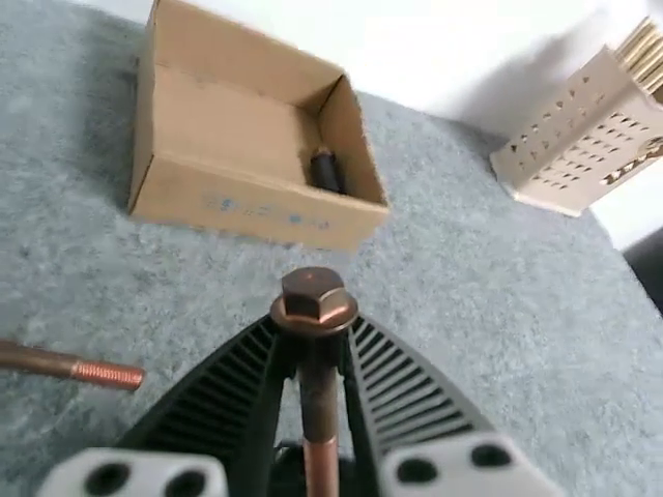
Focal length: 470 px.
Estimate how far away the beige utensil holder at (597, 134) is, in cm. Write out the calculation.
Physical size ≈ 15.9 cm
Edges: (526, 203), (641, 91)
Size in pixels = √((641 − 526)² + (203 − 91)²) = 161 px
Distance = focal length × physical size ÷ size in pixels = 470 × 15.9 ÷ 161 = 46.4 cm
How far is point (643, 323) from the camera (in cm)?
52.3
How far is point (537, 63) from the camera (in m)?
0.515
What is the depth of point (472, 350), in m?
0.352
